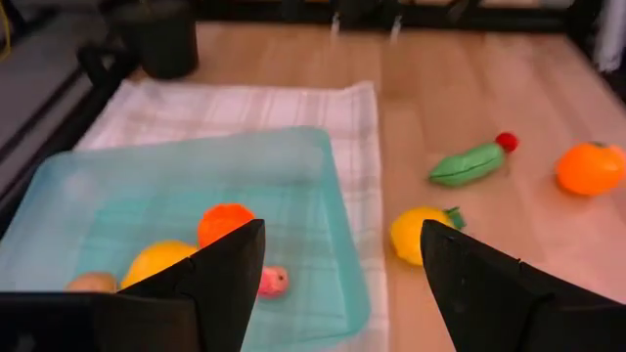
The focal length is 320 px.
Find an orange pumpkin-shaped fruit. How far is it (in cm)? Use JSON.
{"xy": [590, 166], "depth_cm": 31.1}
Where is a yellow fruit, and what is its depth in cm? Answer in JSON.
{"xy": [166, 252], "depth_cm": 25.2}
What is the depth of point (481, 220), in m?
0.316
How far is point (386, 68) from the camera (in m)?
0.483
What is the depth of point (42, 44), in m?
2.010
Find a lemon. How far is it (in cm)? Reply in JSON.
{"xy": [407, 224], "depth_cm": 27.3}
